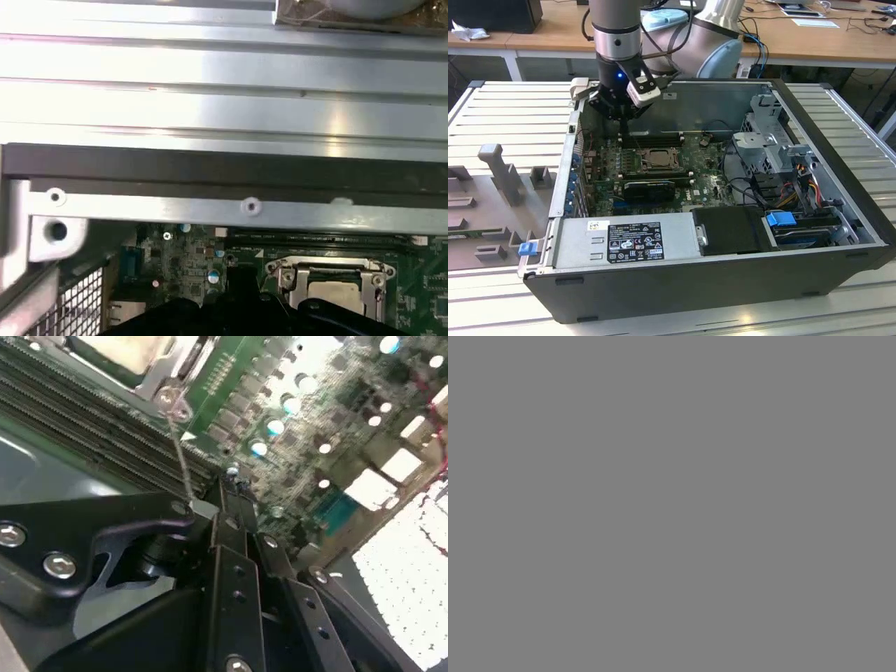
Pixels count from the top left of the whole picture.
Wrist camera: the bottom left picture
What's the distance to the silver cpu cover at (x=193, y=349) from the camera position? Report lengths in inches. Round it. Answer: 7 in
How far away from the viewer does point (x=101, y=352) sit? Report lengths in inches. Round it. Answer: 7 in
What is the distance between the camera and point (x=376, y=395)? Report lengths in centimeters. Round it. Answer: 19 cm
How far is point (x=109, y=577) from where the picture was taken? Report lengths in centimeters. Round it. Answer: 10 cm
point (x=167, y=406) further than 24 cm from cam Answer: no
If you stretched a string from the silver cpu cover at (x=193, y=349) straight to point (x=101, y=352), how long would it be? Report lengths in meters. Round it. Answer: 0.04 m
